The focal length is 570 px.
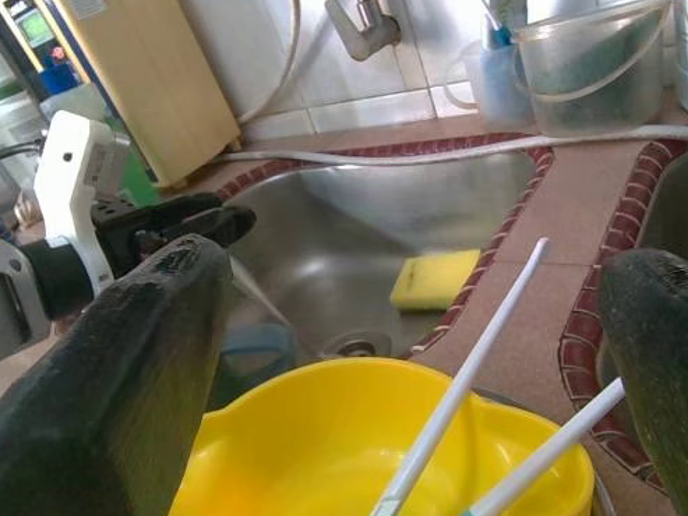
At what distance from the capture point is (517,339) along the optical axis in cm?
29.1

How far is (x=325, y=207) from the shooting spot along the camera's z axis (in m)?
0.706

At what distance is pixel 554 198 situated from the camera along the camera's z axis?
15.61 inches

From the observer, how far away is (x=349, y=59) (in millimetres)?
663

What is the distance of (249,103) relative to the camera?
2.620ft

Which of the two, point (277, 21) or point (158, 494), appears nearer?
point (158, 494)

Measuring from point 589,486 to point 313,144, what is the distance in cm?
62.0

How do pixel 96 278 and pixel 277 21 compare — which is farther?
pixel 277 21

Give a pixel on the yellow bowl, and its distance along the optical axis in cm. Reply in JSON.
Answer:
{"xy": [339, 492], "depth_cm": 21.0}

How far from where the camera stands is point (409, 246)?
0.669m

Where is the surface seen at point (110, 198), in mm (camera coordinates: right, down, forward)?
(-135, -35, 327)

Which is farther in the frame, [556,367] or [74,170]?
[74,170]

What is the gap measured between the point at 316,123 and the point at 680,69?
455mm

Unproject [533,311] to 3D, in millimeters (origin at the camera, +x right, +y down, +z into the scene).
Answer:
(104, 29, 304)

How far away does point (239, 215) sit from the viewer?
373 millimetres

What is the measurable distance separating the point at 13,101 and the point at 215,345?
3.076 feet

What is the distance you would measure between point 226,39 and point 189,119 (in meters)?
0.123

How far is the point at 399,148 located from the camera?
60.3cm
